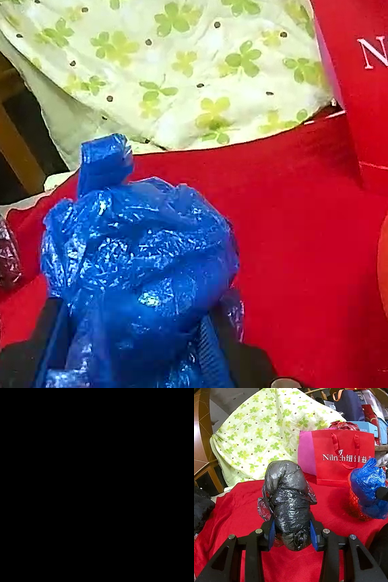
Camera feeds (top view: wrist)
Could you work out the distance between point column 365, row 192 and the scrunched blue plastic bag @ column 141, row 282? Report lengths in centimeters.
Around 47.8 centimeters

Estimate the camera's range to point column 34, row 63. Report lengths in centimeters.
Around 112.0 centimeters

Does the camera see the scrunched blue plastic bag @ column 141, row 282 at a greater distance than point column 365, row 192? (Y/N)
N

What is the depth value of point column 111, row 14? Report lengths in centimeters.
Around 109.3 centimeters

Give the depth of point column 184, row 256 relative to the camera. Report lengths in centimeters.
Around 10.7 centimeters

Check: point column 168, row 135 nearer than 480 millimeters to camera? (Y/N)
N

